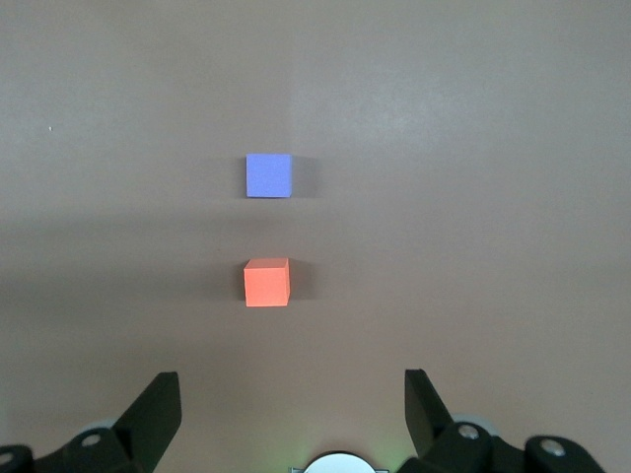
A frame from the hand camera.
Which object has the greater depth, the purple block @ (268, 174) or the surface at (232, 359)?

The surface at (232, 359) is the farther one.

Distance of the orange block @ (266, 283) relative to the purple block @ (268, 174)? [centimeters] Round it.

I get 16 centimeters.

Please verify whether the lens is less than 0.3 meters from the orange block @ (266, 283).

No.

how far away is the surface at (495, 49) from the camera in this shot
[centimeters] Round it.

Somewhere near 55 centimeters.

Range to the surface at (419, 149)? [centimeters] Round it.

Estimated at 58 centimeters.

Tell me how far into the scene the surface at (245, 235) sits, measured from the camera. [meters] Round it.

0.61 meters, roughly.

